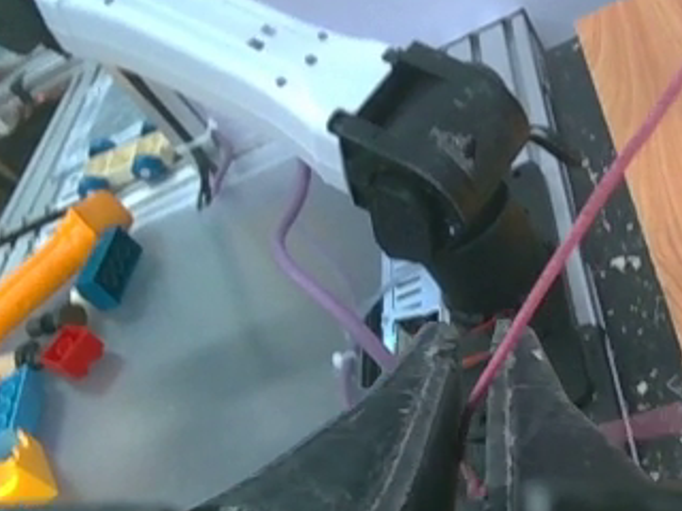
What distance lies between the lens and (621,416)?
435 mm

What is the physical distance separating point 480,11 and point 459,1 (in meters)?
0.020

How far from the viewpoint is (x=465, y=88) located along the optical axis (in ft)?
1.399

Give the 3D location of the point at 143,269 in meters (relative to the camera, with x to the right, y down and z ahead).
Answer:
(-0.153, 0.011, 0.771)

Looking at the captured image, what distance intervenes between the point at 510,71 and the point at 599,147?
124 mm

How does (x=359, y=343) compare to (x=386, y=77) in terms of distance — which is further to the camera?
(x=359, y=343)

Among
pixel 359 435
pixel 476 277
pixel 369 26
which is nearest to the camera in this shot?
pixel 359 435

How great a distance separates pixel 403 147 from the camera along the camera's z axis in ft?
1.352

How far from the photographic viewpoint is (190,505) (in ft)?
1.786

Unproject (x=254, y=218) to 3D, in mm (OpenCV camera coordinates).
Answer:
(-64, -29, 732)

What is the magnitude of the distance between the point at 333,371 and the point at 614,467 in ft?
1.555

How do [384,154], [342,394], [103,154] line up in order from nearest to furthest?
1. [384,154]
2. [342,394]
3. [103,154]

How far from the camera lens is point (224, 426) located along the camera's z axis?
577mm

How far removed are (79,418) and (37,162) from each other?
493 millimetres

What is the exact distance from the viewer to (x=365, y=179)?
0.439m

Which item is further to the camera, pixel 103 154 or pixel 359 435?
pixel 103 154

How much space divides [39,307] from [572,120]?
45.9cm

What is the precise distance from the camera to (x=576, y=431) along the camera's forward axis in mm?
93

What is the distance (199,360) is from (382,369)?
173 millimetres

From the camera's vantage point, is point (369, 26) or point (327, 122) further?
point (369, 26)

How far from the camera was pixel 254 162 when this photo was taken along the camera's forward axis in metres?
0.792

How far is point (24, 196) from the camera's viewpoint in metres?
1.030

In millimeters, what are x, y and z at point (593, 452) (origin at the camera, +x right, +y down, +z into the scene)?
(24, 19, 86)
